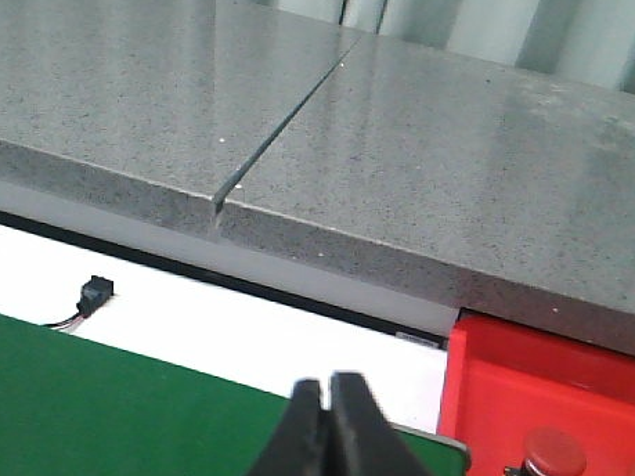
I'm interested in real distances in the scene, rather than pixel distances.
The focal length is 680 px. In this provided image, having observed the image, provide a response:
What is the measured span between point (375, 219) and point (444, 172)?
0.467ft

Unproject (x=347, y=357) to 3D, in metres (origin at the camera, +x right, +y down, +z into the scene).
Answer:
(0.026, 0.102, 0.578)

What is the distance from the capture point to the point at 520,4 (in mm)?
1062

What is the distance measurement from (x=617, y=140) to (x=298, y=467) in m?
0.89

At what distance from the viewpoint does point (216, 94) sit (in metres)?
0.77

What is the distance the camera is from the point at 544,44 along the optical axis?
1100 millimetres

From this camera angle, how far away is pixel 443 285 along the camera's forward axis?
561 millimetres

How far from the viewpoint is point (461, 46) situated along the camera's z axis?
1.13 meters

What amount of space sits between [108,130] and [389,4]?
611 millimetres

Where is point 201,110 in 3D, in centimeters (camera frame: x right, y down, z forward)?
(-12.2, -13.5, 72.0)

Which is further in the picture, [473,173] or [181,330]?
[473,173]

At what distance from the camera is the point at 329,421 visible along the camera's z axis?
0.10 meters

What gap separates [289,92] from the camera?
0.81 m

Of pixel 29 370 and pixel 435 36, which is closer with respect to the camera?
pixel 29 370

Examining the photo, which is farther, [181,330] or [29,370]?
[181,330]

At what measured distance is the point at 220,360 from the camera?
1.804 ft
